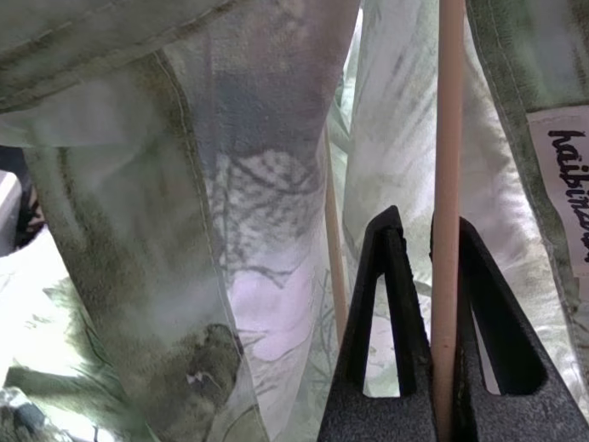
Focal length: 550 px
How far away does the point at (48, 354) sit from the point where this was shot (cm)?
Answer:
It's 38.6 centimetres away.
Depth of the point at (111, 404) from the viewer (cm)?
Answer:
Looks like 36.8 centimetres.
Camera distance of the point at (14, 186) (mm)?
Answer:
Somewhere near 547 millimetres.
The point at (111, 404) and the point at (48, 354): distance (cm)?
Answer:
Estimated: 5.7 centimetres.
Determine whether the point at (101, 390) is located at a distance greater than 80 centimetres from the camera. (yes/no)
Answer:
No.
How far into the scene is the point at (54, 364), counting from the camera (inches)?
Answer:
15.0 inches from the camera.
